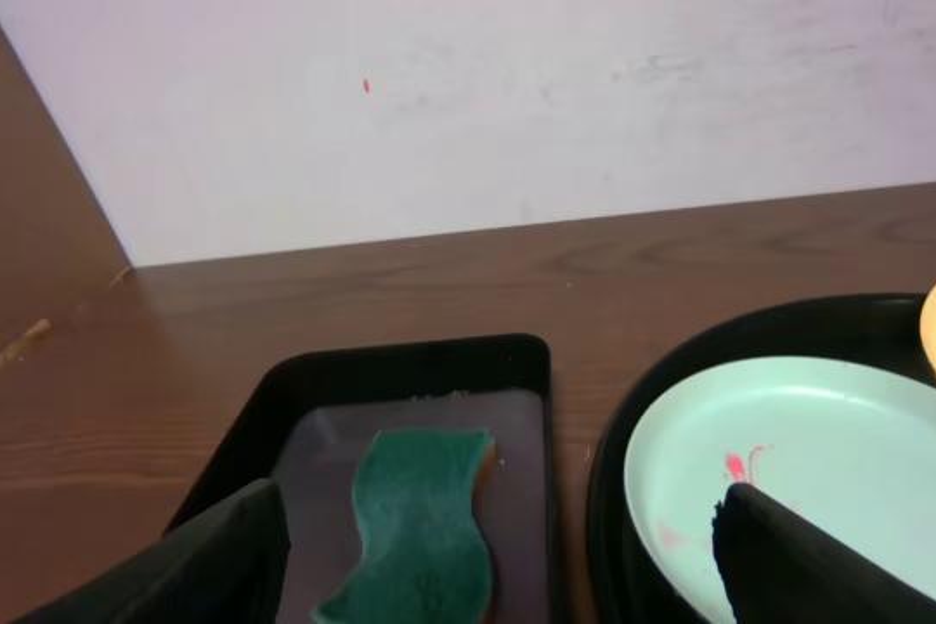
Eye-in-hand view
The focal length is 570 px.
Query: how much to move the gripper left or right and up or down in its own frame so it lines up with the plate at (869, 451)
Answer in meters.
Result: 0.189 m to the right; 0.117 m down.
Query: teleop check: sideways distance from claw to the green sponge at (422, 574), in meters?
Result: 0.033 m to the left.
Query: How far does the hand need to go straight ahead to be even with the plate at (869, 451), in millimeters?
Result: Around 155 mm.
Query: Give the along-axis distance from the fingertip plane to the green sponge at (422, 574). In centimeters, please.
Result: Around 9.5 cm.
